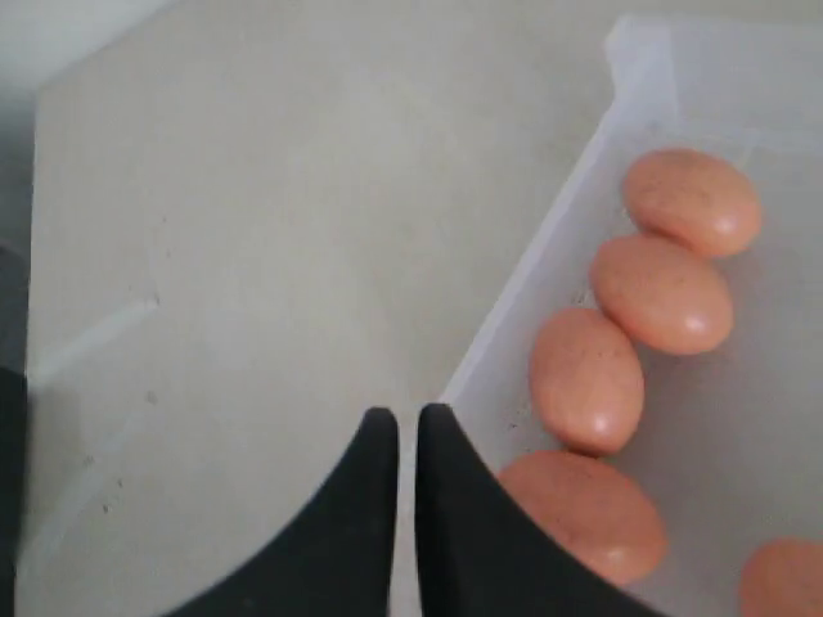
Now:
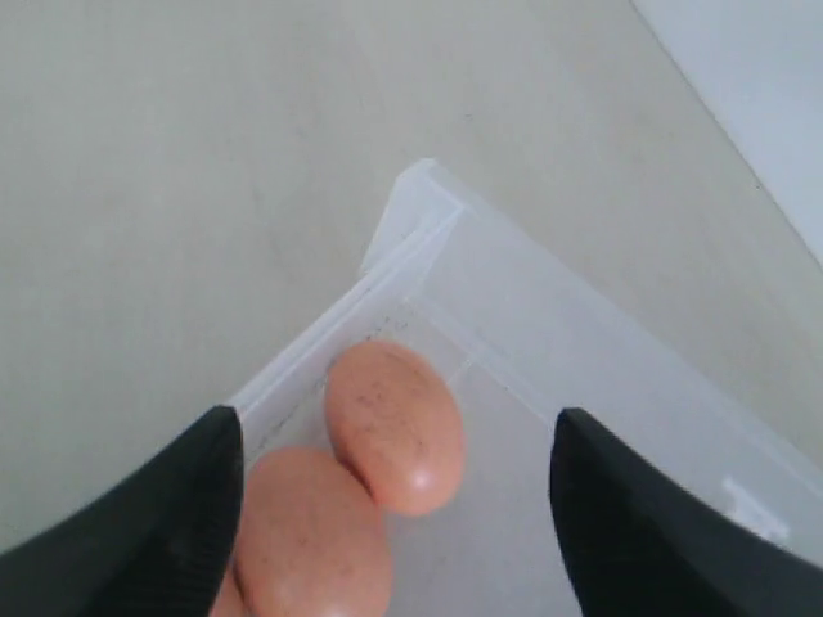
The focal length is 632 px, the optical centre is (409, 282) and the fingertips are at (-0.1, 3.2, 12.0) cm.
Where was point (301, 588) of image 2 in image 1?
[651, 301]
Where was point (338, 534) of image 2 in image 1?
[664, 267]
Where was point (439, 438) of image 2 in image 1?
[720, 188]
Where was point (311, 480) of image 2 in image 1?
[633, 248]
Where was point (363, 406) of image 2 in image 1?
[649, 193]
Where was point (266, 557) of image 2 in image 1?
[620, 293]
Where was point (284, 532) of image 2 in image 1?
[625, 277]
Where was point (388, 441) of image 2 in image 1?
[678, 205]
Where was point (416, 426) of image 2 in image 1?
[694, 186]
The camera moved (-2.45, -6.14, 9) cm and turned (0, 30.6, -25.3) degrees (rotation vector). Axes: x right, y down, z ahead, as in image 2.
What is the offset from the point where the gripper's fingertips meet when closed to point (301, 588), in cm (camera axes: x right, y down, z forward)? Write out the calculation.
Match in image 1: (651, 301)
Lens distortion: small
Corrected for the turn = (651, 301) rotated by (0, -30.6, 25.3) degrees = (282, 324)
Parallax in y = 324 - 588 = -264 px
Pixels from centre = 324 - 282 = 42 px
Depth = (focal length * move down - pixels from centre * move ahead) / parallax = (632 * (-6.14) - 42 * 9) / (-264) = (-3880.48 - 378) / (-264) = -4258.48 / (-264) = 16.1 cm
Right of the camera = (x - centre x) * depth / focal length = (301 - 409) * 16.1 / 632 = -2.8 cm
Down from the camera = (y - centre y) * depth / focal length = (588 - 282) * 16.1 / 632 = 7.8 cm
Offset = (right, down, depth) - fingertips = (-2.8, 7.8, 16.1) - (-0.1, 3.2, 12.0) = (-2.7, 4.6, 4.1) cm
Between the fingers? no
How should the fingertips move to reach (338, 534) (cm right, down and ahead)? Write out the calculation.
Match in image 1: (664, 267)
Lens distortion: small
Corrected for the turn = (664, 267) rotated by (0, -30.6, 25.3) degrees = (307, 299)
Parallax in y = 299 - 534 = -235 px
Pixels from centre = 299 - 282 = 17 px
Depth = (focal length * move down - pixels from centre * move ahead) / parallax = (632 * (-6.14) - 17 * 9) / (-235) = (-3880.48 - 153) / (-235) = -4033.48 / (-235) = 17.2 cm
Right of the camera = (x - centre x) * depth / focal length = (338 - 409) * 17.2 / 632 = -1.9 cm
Down from the camera = (y - centre y) * depth / focal length = (534 - 282) * 17.2 / 632 = 6.9 cm
Offset = (right, down, depth) - fingertips = (-1.9, 6.9, 17.2) - (-0.1, 3.2, 12.0) = (-1.8, 3.7, 5.2) cm
Between the fingers? no
